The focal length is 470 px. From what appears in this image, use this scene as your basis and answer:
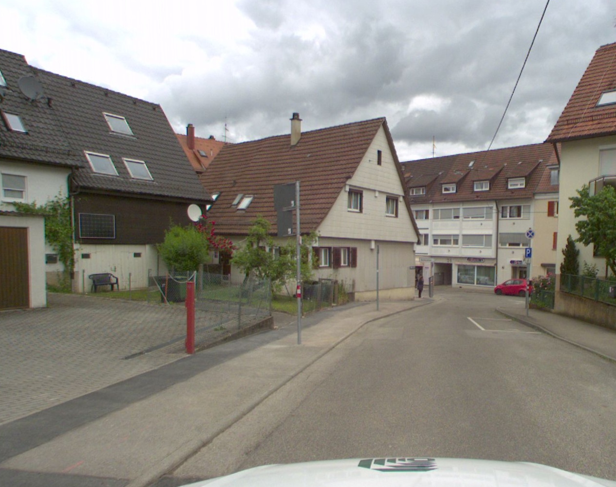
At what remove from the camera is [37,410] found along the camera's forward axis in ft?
18.0

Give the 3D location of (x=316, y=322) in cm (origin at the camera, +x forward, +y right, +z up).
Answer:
(1555, 39, -257)

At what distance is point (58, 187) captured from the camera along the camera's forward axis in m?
22.0

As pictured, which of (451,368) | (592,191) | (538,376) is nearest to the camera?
(538,376)

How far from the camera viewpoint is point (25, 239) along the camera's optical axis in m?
13.9

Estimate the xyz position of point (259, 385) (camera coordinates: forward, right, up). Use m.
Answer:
(6.70, -0.62, -1.97)

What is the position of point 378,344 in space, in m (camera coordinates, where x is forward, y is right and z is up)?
(11.13, 1.77, -2.41)

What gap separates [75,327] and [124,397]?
6245 mm

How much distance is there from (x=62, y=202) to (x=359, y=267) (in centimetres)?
1376

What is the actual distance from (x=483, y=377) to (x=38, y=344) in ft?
27.0

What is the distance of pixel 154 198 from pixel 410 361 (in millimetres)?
19373

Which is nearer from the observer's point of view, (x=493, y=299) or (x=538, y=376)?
(x=538, y=376)

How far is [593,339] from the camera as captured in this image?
11.4m

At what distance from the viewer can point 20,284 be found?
13783mm

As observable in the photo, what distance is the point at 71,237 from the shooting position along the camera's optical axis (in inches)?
878

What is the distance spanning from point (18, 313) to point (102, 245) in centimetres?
1045

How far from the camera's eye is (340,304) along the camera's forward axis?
2261cm

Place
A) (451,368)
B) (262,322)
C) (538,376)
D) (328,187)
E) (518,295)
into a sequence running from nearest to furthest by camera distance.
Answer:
(538,376) → (451,368) → (262,322) → (328,187) → (518,295)

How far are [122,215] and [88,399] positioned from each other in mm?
19294

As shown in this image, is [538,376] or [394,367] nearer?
[538,376]

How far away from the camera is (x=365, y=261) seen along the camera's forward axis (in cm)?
2614

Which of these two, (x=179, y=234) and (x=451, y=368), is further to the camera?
(x=179, y=234)

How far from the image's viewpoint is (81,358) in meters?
8.76
